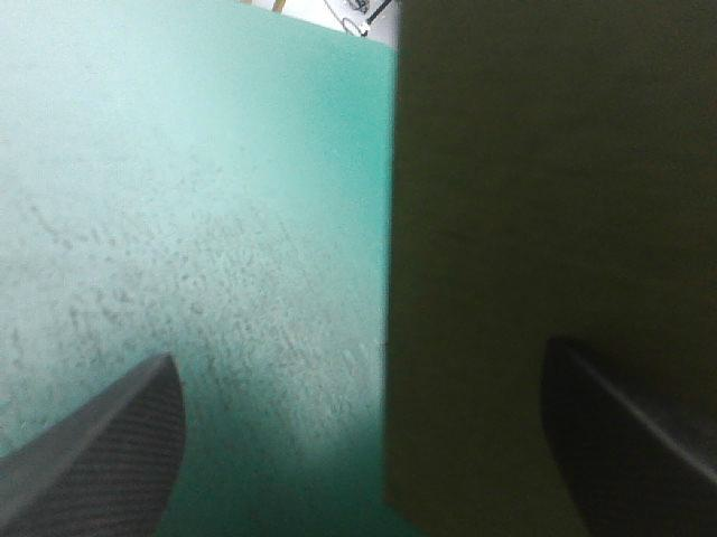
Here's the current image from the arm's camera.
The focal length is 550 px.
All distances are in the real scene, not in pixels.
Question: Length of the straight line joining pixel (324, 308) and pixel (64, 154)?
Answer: 0.23 meters

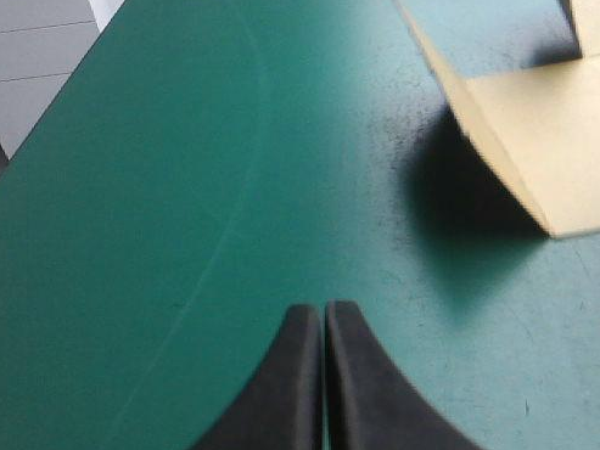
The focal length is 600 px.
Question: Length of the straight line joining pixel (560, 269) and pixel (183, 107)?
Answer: 0.33 meters

